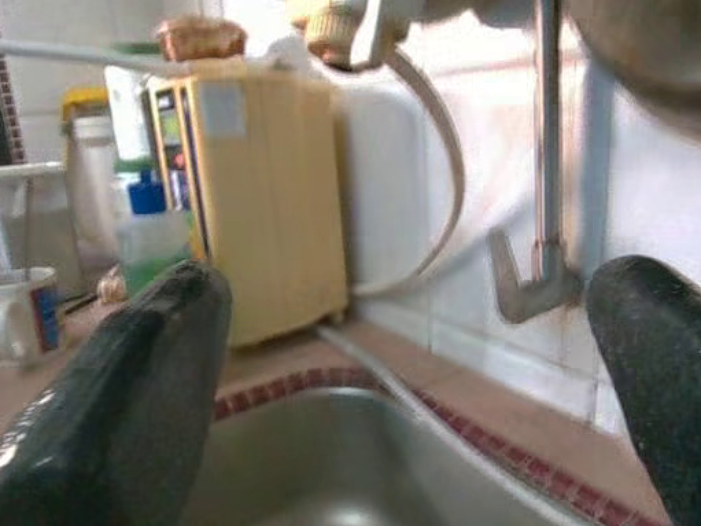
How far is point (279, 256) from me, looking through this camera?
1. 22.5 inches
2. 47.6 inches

1.

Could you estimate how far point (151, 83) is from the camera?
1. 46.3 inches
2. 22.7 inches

2.

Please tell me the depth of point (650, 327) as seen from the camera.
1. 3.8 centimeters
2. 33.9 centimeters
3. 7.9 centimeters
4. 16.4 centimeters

3.

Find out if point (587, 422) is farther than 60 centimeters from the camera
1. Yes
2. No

2.

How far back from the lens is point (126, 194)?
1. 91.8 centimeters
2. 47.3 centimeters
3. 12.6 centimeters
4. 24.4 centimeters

2.

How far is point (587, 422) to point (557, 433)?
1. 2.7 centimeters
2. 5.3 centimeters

1.

